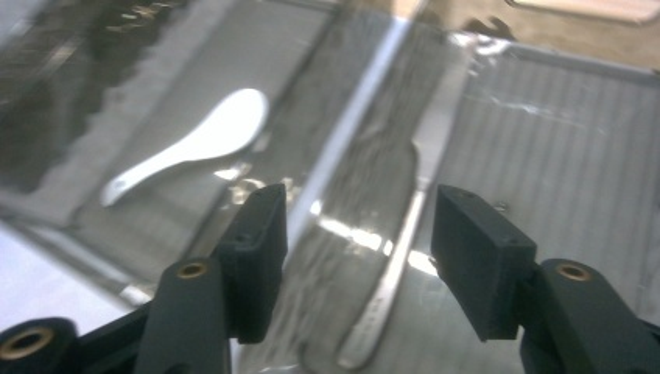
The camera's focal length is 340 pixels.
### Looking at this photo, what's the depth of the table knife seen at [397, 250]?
0.197 m

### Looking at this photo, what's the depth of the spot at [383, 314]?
0.185 m

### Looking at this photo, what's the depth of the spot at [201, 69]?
0.281 m

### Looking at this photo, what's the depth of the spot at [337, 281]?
0.197 m

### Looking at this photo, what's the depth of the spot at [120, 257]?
0.225 m

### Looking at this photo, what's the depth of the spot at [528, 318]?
0.068 m

